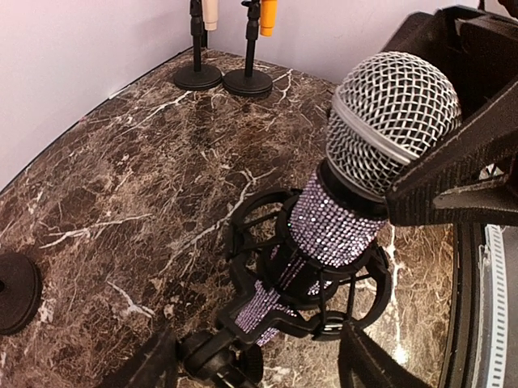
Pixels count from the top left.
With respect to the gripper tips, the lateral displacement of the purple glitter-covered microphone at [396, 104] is 4 cm to the right.
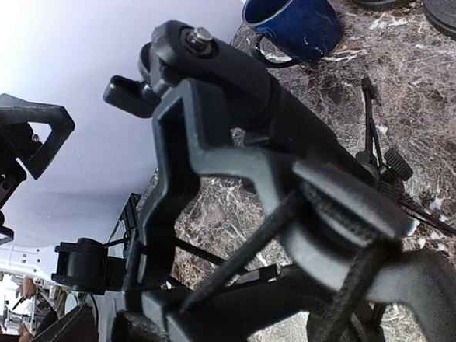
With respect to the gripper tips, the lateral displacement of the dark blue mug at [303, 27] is 10 cm to the right.
